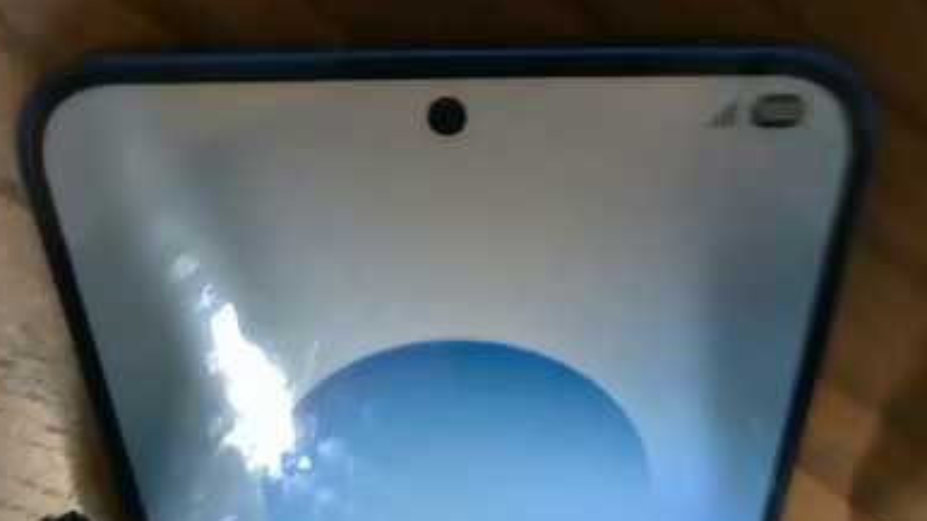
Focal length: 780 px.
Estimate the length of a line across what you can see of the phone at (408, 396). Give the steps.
Real size ≈ 8.2 cm
Edges: (92, 396), (808, 396)
Size in the image = 808 - 92 = 716 px
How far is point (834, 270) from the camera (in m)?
0.08
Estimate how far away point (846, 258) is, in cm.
8.2
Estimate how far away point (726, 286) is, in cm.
8.3
